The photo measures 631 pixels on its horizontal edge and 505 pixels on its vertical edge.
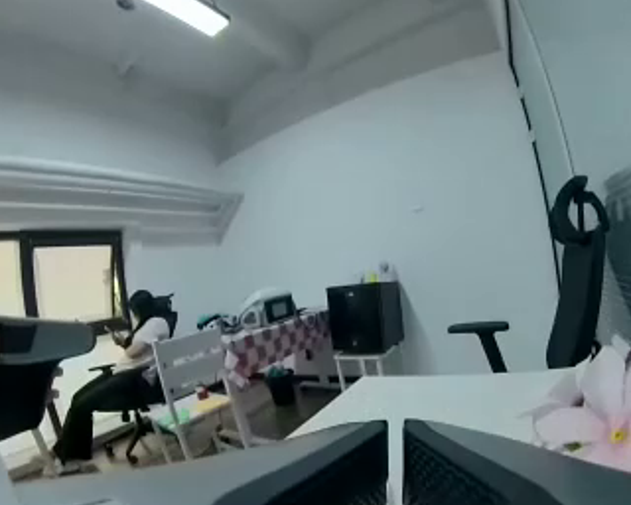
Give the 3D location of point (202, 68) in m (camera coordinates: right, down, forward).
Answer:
(-1.306, -1.971, 3.033)

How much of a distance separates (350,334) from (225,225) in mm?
2183

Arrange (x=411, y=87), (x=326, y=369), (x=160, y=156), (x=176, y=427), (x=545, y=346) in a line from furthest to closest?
(x=160, y=156) > (x=326, y=369) > (x=411, y=87) > (x=545, y=346) > (x=176, y=427)

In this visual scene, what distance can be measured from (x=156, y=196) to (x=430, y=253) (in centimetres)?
249.2

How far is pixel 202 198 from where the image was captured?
3167 millimetres

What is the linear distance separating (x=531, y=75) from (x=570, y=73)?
2.613 feet

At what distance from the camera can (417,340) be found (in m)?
2.166

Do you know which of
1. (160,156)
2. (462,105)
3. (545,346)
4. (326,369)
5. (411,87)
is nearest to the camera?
(545,346)

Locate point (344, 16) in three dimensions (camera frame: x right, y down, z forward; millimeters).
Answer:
(154, -2358, 2595)

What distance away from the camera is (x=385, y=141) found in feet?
7.614

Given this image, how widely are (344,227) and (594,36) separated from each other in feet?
7.266

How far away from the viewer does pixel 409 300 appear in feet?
7.229

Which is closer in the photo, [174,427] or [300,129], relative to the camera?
[174,427]

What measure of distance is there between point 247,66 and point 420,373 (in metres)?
3.598

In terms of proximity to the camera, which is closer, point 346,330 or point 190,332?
point 346,330

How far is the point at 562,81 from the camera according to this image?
0.692m

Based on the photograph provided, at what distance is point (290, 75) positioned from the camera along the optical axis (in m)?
3.076

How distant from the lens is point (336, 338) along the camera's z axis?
83.09 inches

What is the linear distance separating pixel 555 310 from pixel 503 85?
1.681 meters

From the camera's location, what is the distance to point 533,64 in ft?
3.485

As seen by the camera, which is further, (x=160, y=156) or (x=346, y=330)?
(x=160, y=156)

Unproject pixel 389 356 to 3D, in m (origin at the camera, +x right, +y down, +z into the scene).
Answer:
(0.584, 0.860, 2.306)

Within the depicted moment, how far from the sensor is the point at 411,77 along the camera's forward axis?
2.189 m
